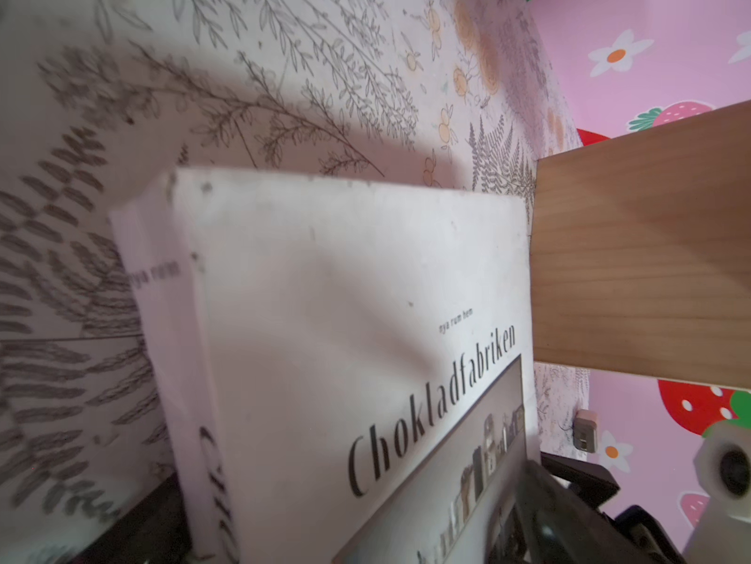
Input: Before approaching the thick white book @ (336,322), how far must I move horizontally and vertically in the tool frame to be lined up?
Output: Left: 0.006 m, up: 0.048 m.
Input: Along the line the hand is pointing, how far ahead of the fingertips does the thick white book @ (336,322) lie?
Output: 0.005 m.
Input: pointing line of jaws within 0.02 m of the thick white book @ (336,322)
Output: No
